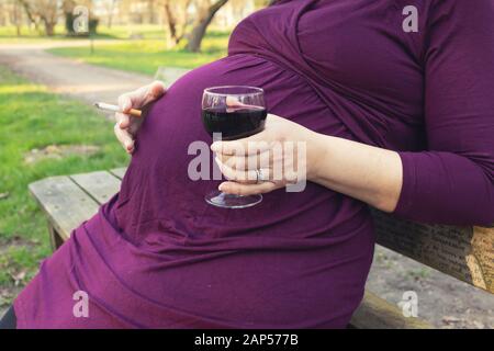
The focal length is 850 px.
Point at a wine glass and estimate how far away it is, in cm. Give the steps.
Location: (233, 126)
Edges: (232, 207), (234, 86)
Span in pixels = √((234 − 232)² + (207 − 86)²) = 121 px
True span ≈ 14.0 cm
Depth = focal length × true span / span in pixels = 850 × 14.0 / 121 = 98.3 cm
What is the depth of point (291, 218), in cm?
101.7
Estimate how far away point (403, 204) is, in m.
1.016
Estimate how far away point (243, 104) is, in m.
0.970
